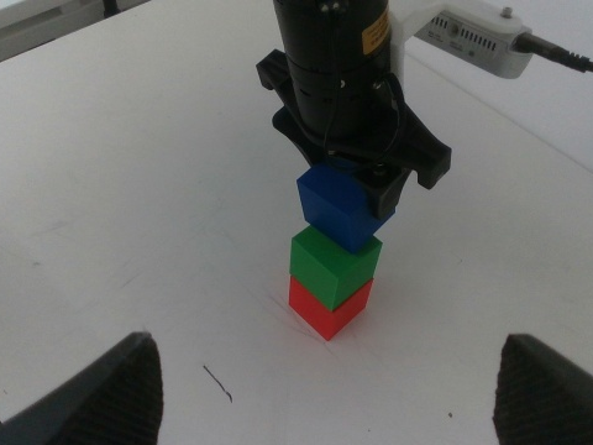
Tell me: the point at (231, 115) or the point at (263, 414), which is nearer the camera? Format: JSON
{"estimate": "point at (263, 414)"}
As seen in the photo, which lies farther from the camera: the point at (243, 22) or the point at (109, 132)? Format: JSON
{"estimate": "point at (243, 22)"}
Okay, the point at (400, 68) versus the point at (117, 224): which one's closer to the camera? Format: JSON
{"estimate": "point at (400, 68)"}
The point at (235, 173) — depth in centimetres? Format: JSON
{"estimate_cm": 59}
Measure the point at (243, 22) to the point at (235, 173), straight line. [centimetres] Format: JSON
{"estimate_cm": 25}
